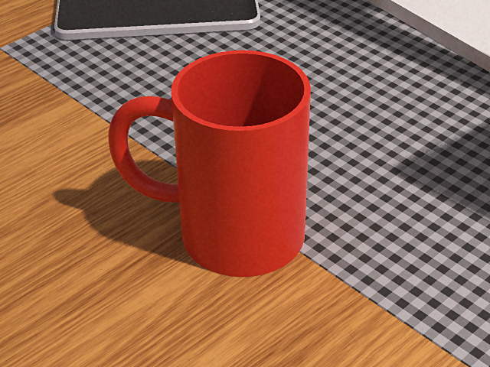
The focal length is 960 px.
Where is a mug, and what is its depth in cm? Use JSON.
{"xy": [231, 166], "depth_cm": 44.3}
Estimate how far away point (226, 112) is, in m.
0.50
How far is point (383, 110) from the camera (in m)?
0.60
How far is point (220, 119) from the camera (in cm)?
50.1
